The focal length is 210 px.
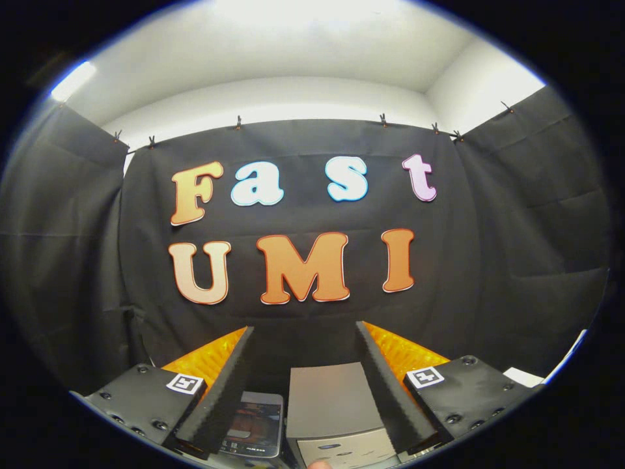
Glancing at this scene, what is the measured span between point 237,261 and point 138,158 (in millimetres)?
1055

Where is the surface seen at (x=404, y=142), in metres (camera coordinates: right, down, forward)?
(0.599, -0.683, 1.175)

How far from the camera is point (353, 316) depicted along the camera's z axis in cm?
85.3

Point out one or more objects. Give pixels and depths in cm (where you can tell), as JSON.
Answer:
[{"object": "pale wall", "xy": [271, 104], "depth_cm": 122.5}, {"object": "small square printed marker", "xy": [185, 383]}, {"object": "washing machine", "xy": [330, 404]}]

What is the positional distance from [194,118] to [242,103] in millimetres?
361

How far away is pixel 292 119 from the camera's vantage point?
43.46 inches

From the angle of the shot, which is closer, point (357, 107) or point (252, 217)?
point (252, 217)

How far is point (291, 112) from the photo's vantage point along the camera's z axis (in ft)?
4.038

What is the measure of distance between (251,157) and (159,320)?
3.503ft

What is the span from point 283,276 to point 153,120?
170.4 cm

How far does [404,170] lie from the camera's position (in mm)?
1079

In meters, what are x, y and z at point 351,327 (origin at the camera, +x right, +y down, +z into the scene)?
(0.174, 0.463, 0.844)

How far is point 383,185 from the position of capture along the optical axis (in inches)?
40.08

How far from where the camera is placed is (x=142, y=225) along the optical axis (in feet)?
2.846

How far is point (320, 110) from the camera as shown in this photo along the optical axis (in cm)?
127.4

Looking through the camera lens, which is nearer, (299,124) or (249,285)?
(249,285)

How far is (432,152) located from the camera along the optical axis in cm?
121.9

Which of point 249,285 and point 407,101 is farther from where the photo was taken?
point 407,101
